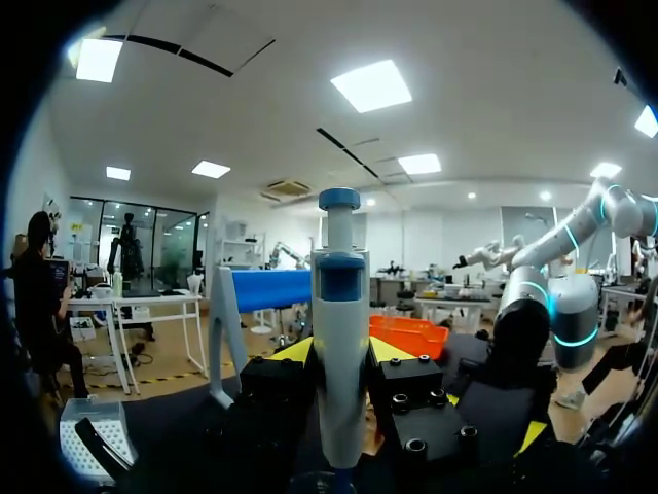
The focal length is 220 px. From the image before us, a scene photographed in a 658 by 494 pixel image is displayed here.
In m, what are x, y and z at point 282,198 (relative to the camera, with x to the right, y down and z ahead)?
(-1.370, -1.428, 4.978)

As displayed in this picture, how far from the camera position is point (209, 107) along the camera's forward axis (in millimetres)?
1624

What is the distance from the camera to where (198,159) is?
8.881 feet

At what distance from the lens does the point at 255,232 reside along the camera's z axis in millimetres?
5171

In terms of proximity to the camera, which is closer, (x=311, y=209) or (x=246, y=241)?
(x=246, y=241)

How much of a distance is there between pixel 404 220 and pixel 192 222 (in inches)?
222.48

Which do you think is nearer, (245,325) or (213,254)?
(245,325)

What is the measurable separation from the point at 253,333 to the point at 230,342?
294.2 centimetres

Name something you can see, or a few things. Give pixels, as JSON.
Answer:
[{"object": "pipette", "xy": [339, 341]}]

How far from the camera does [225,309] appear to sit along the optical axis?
0.278 m

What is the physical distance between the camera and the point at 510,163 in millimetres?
2388

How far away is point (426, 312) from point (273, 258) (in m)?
2.241

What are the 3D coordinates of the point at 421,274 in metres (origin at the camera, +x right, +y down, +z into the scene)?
(1.706, 0.346, 4.351)

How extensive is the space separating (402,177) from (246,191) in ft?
10.958

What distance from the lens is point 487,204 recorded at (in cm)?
421.5

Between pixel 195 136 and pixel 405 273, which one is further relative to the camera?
pixel 405 273

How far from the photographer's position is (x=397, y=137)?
7.898 ft

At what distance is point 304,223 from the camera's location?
22.039 ft
